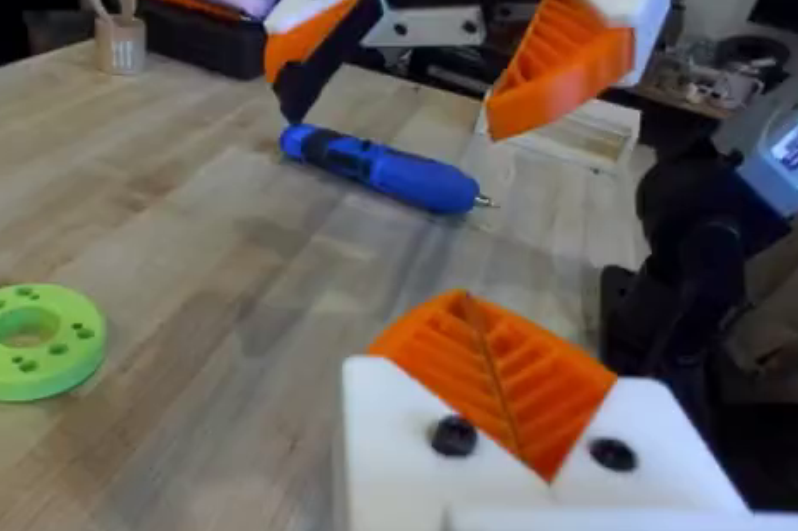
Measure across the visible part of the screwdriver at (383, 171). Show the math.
Actual size ≈ 4.2 cm
Edge pixels: (377, 191), (391, 149)
Size in pixels = sqrt((391 - 377)^2 + (191 - 149)^2) = 44 px
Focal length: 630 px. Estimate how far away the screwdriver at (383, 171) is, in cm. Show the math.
Distance = focal length * actual size / size in pixels = 630 * 4.2 / 44 = 60.1 cm
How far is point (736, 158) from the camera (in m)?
0.389
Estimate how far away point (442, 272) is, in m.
0.526
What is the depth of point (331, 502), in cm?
33.0
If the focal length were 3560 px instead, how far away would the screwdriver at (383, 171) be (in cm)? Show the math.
Distance = focal length * actual size / size in pixels = 3560 * 4.2 / 44 = 339.8 cm
